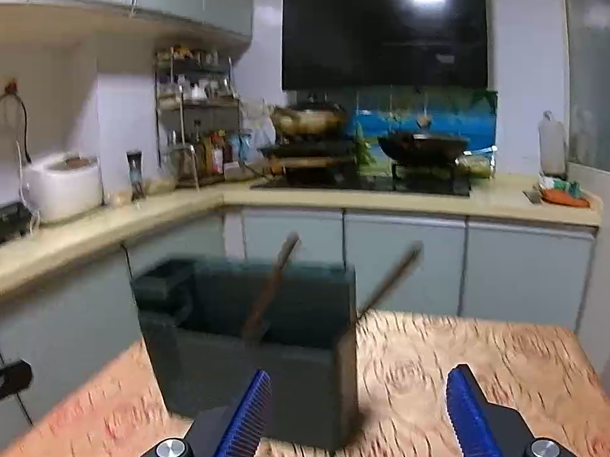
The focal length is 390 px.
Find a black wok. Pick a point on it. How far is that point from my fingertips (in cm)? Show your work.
Where the fingertips would meet: at (361, 387), depth: about 12.9 cm
Black wok: at (409, 148), depth: about 115.8 cm
Ahead = object depth - fingertip depth = 115.8 - 12.9 = 102.9 cm
Right of the fingertips: about 15.8 cm
Down from the fingertips: about -45.3 cm
Total distance = sqrt(ahead^2 + right^2 + down^2) = sqrt(102.9^2 + 15.8^2 + (-45.3)^2) = 113.5 cm
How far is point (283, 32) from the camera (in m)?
1.37
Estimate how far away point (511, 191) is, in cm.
123.0
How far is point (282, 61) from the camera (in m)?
1.43
